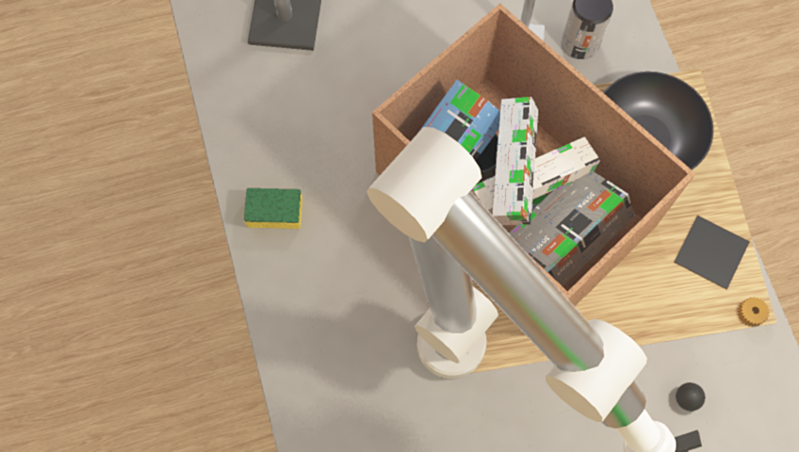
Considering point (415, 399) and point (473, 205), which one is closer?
point (473, 205)

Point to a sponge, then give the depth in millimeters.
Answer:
[273, 208], 1523 millimeters

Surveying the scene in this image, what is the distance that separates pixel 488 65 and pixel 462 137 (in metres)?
0.237

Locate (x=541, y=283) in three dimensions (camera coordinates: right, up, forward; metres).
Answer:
(0.150, -0.061, 1.021)

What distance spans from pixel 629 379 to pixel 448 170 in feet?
1.105

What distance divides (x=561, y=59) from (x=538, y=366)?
46.3 cm

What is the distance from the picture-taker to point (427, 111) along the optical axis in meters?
1.524

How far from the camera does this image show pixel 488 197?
55.39 inches

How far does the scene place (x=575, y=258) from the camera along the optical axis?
1429mm

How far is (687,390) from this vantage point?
1.421 meters

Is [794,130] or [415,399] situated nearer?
[415,399]

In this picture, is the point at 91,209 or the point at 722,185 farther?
the point at 91,209

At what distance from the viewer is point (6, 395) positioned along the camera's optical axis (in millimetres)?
2143

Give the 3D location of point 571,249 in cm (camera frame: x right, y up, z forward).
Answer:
(25.1, -3.4, 140.9)

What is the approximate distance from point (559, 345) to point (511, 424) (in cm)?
43.3

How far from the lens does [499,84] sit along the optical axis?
5.279 feet

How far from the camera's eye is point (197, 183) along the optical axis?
2312 mm

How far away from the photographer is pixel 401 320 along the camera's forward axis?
1497mm
